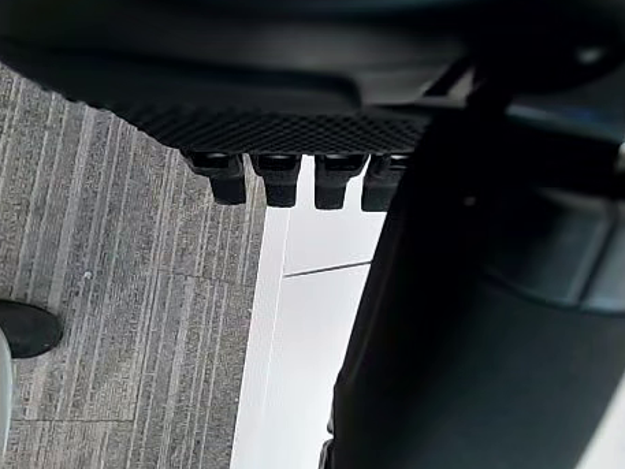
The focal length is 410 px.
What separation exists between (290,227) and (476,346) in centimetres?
54.5

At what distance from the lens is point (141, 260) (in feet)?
1.892

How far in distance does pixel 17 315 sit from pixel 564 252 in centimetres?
58.0

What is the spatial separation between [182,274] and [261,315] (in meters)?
0.133

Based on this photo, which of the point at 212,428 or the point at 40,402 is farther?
the point at 212,428

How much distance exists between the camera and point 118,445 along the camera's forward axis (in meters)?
0.526

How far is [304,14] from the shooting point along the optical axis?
0.044 m

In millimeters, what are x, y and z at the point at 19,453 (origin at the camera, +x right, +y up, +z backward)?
(-361, -270, -474)

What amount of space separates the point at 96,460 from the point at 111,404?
0.240 ft

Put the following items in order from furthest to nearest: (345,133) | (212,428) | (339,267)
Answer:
(212,428) > (339,267) > (345,133)

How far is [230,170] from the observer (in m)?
0.128

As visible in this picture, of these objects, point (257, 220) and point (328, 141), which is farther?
point (257, 220)

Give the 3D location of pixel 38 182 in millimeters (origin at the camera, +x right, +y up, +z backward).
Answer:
(-353, 67, -531)

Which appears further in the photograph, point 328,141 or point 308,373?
point 308,373

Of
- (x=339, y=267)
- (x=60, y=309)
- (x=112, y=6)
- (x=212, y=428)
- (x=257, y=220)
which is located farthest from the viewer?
(x=257, y=220)

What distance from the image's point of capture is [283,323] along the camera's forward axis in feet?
1.775

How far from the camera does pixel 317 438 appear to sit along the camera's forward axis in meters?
0.422

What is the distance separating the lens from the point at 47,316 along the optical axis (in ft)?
1.645

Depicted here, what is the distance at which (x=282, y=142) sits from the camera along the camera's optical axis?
83mm

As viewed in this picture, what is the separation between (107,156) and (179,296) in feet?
0.717

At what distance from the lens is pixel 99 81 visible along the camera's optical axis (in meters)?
0.053

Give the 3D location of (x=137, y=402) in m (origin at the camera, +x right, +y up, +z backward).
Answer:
(-0.242, -0.234, -0.545)

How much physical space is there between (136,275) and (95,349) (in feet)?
0.367
